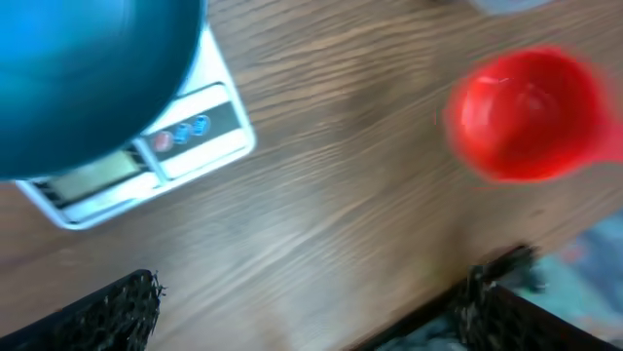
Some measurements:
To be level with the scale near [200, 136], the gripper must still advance 0.154m.
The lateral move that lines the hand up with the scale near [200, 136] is 0.084m to the left.
